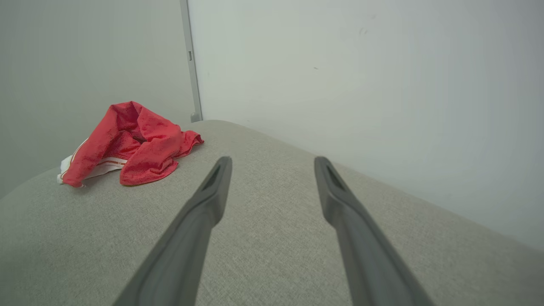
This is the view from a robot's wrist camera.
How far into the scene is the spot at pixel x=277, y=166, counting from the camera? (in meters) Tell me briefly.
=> 0.401 m or so.
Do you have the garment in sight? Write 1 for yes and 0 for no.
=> 1
